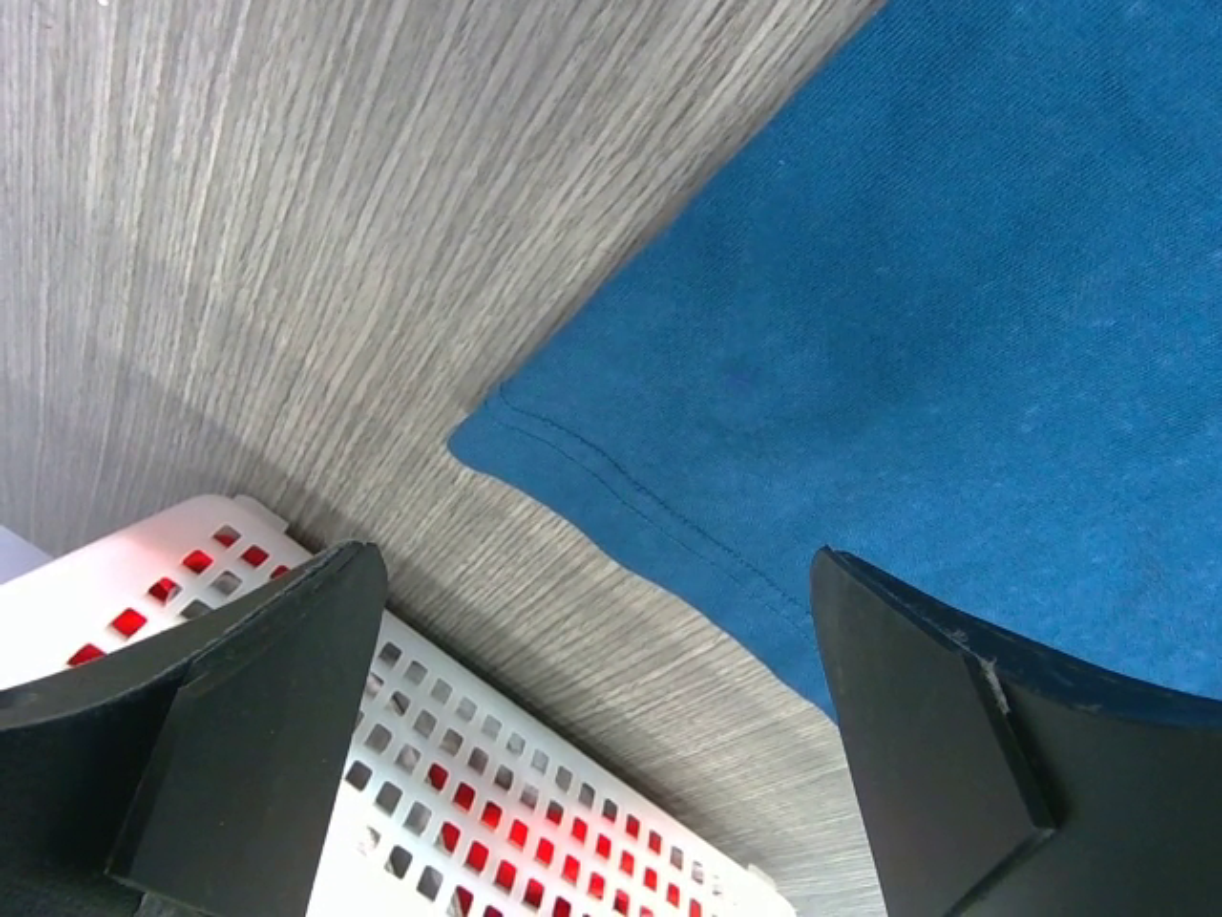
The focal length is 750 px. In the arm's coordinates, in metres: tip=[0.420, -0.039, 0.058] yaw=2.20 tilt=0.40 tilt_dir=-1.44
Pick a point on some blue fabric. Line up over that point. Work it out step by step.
Blue fabric: at (919, 344)
Going straight down, the gripper lands at: (655, 437)
Offset right in the image ≈ 0.051 m
Offset up in the image ≈ 0.036 m
Image right, in the arm's axes = (cos(yaw), sin(yaw)) = (cos(2.20), sin(2.20)) = (-0.589, 0.808)
Image up, in the arm's axes = (-sin(yaw), cos(yaw)) = (-0.808, -0.589)
Move = offset right × image right + offset up × image up = 0.051 × (-0.589, 0.808) + 0.036 × (-0.808, -0.589) = (-0.059, 0.020) m
Goal = tip + move = (0.420, -0.039) + (-0.059, 0.020) = (0.361, -0.019) m
Distance to move = √((-0.059)² + 0.020²) = 0.062 m
Lined up before moving (within 0.02 m)? 0.062 ≥ 0.02, so no
